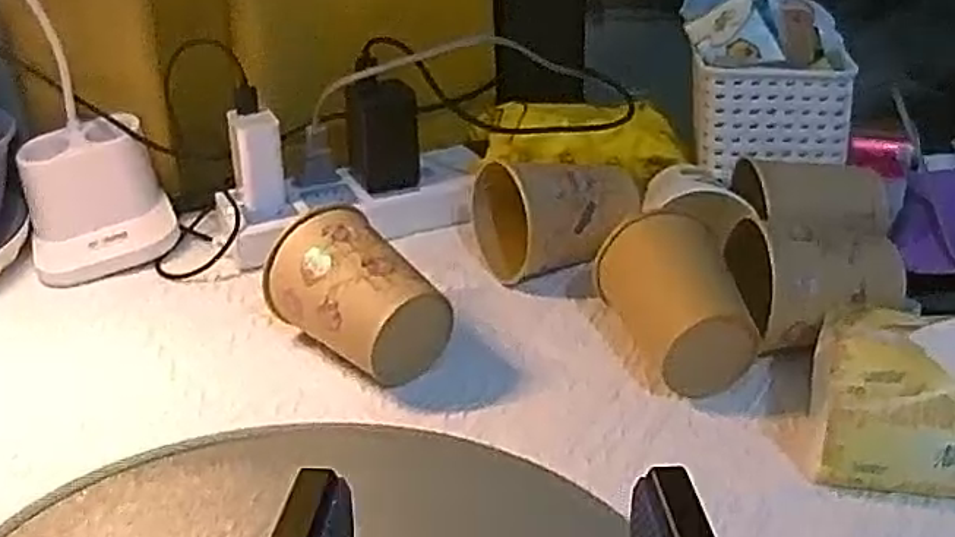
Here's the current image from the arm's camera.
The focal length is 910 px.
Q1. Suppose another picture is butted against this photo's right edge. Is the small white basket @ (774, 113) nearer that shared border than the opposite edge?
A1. yes

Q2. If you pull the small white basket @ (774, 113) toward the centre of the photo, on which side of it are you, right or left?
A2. left

